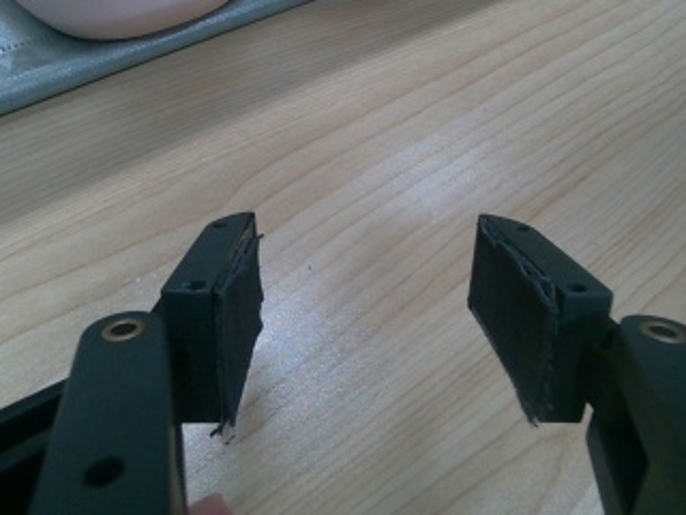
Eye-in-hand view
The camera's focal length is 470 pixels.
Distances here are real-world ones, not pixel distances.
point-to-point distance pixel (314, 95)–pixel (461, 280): 96 mm
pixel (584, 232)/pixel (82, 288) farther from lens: pixel (584, 232)
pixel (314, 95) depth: 191 mm
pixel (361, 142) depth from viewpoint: 182 mm
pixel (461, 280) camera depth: 159 mm
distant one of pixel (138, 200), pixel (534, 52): pixel (534, 52)
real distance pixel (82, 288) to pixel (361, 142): 110 mm
